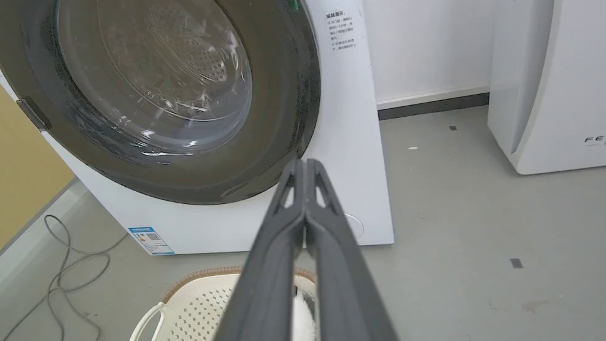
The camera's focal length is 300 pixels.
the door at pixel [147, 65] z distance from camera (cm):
47.1
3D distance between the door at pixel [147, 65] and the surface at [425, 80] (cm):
77.7
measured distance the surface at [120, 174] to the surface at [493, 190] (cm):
79.0
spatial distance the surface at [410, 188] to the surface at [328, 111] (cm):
43.0
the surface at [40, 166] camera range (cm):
103.4
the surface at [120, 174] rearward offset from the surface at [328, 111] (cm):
10.2
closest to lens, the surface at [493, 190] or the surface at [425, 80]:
surface at [493, 190]
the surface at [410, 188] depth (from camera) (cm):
77.2
